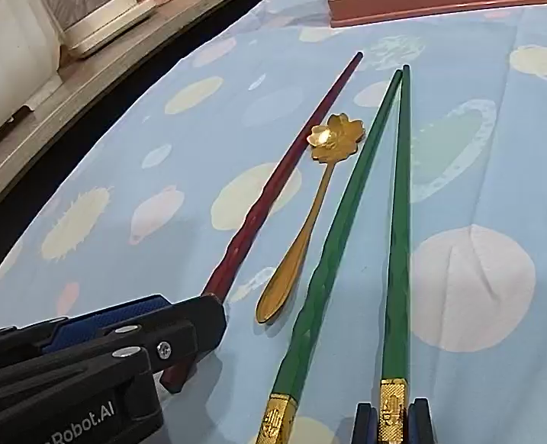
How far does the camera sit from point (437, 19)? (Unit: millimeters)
308 millimetres
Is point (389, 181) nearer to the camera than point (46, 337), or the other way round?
Point (46, 337)
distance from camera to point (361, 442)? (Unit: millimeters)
91 millimetres
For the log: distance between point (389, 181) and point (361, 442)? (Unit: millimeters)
122 millimetres
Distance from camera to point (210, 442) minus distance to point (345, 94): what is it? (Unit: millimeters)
-129 millimetres
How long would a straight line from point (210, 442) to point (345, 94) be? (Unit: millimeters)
202 millimetres
